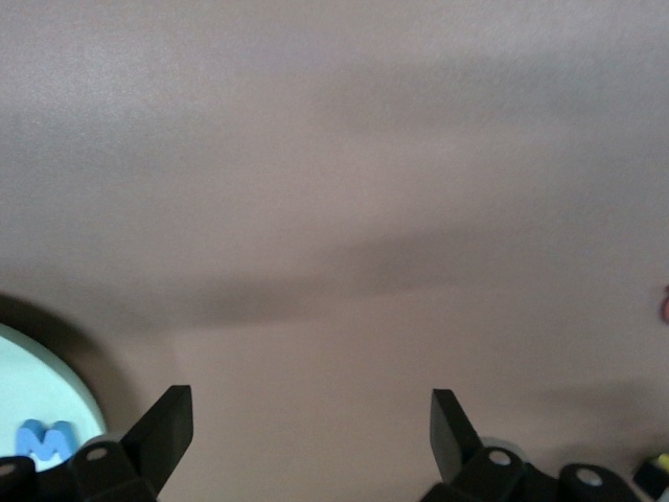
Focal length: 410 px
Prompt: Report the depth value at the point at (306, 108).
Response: 0.215m.

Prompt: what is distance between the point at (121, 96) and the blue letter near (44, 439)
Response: 0.242m.

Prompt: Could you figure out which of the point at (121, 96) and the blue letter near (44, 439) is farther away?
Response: The blue letter near (44, 439).

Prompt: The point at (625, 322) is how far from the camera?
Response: 0.278m.

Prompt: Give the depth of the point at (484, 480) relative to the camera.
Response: 0.095m.

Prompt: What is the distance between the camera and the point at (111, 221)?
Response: 0.234m.

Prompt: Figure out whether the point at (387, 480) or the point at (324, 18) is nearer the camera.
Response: The point at (324, 18).

